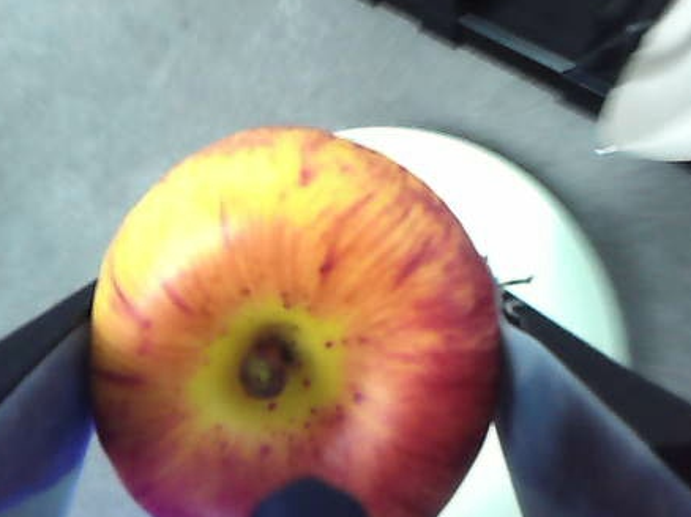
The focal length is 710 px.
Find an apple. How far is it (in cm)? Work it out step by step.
Location: (294, 301)
Endpoints: (92, 334), (497, 334)
Size in pixels = 497 - 92 = 405 px
Physical size ~ 6.6 cm
Depth = focal length * physical size / size in pixels = 710 * 6.6 / 405 = 11.6 cm
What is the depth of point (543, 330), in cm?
12.0
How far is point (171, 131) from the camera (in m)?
0.406
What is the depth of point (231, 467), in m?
0.110
